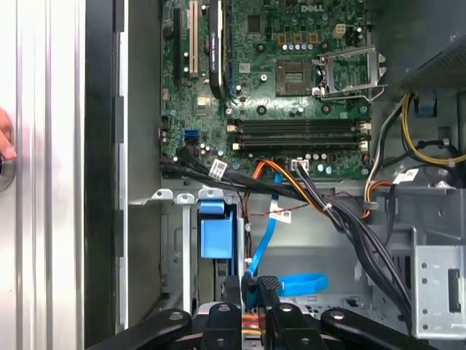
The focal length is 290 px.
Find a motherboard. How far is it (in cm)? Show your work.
Location: (246, 98)
Edge pixels: (162, 86), (366, 90)
Span in the image = √((366 - 162)² + (90 - 86)²) = 204 px
Actual span ≈ 23.5 cm
Distance from the camera = focal length × actual span / span in the image = 290 × 23.5 / 204 = 33.4 cm
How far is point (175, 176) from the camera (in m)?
0.34
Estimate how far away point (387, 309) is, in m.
0.30
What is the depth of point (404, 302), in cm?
21.9
